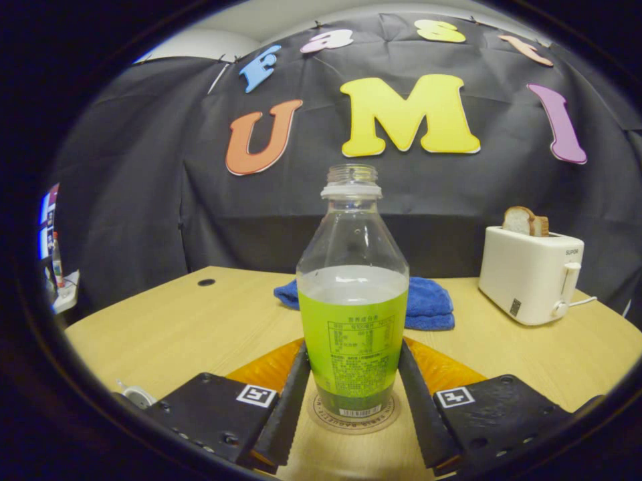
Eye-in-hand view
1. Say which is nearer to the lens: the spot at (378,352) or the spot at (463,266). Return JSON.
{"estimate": "spot at (378,352)"}
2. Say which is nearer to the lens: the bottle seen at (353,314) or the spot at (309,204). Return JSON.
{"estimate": "bottle seen at (353,314)"}
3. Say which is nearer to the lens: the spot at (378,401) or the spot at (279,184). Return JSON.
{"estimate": "spot at (378,401)"}
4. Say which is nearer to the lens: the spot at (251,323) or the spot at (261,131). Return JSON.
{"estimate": "spot at (251,323)"}
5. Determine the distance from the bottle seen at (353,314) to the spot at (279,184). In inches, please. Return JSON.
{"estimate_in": 23.8}
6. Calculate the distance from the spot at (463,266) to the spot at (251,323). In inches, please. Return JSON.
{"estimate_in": 18.7}
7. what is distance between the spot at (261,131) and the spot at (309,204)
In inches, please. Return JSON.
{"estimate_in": 15.5}
